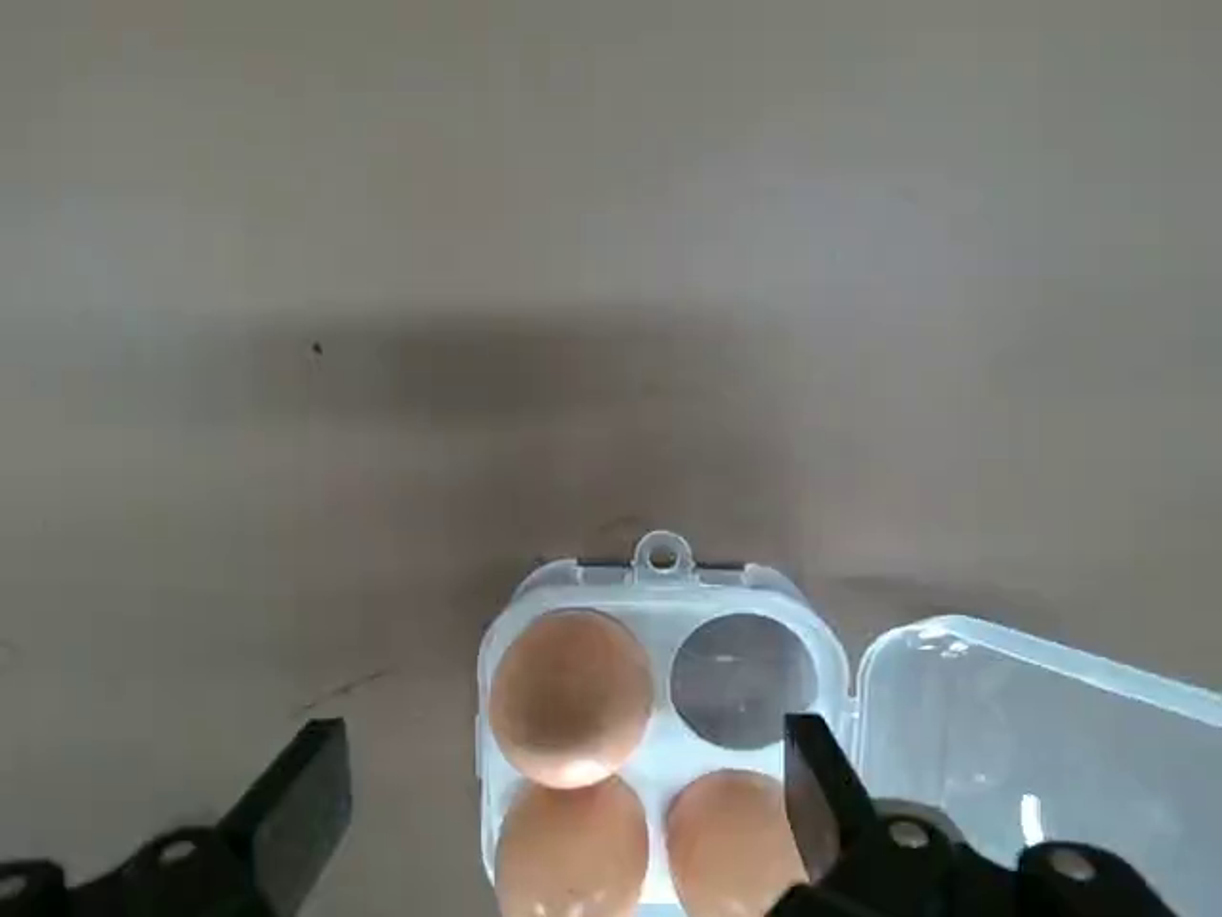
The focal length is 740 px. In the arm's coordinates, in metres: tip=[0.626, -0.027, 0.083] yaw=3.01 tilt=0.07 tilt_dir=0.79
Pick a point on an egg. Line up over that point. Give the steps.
Egg: at (569, 698)
Where the gripper would land: (586, 652)
Offset right in the picture ~ -0.003 m
Offset up in the picture ~ -0.008 m
Picture right, in the arm's axes = (cos(yaw), sin(yaw)) = (cos(3.01), sin(3.01)) = (-0.991, 0.131)
Picture up, in the arm's axes = (-sin(yaw), cos(yaw)) = (-0.131, -0.991)
Move = offset right * picture right + offset up * picture up = -0.003 * (-0.991, 0.131) + (-0.008) * (-0.131, -0.991) = (0.004, 0.008) m
Goal = tip + move = (0.626, -0.027) + (0.004, 0.008) = (0.630, -0.019) m
Length of the move = sqrt(0.004**2 + 0.008**2) = 0.009 m
Lined up before the move (within 0.02 m)? 0.009 < 0.02, so yes
